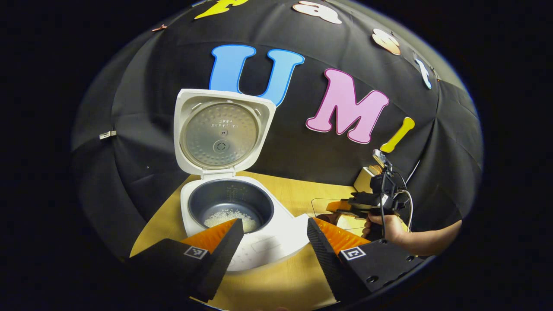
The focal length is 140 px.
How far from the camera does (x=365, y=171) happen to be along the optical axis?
2.260ft

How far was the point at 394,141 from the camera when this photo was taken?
1.865ft

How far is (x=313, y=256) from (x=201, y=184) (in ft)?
1.31

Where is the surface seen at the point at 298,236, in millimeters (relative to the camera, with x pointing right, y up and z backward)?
(37, -148, -202)

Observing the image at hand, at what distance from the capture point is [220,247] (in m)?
0.08

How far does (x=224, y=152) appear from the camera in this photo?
0.34 m

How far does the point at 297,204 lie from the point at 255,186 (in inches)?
10.67

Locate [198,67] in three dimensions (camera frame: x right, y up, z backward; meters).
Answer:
(-0.285, 0.385, -0.333)

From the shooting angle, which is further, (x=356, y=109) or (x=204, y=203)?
(x=356, y=109)

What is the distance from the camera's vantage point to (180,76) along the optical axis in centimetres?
33.9

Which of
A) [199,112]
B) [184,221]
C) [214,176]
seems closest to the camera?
[184,221]

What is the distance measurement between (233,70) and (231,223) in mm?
499

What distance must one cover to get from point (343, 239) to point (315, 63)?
1.812 ft

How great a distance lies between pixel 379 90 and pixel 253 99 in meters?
0.56

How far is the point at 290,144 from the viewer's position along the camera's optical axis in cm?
58.1

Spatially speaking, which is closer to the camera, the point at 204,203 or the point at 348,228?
the point at 204,203

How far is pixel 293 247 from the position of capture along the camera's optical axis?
0.588 feet

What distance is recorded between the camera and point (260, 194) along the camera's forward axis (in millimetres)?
362

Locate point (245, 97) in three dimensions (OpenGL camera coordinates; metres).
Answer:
(-0.067, 0.153, -0.267)

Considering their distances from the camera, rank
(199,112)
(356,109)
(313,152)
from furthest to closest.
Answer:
1. (313,152)
2. (356,109)
3. (199,112)

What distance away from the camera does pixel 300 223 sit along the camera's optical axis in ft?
0.77

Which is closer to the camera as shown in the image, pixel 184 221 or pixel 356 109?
pixel 184 221

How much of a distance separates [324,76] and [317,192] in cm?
59.9
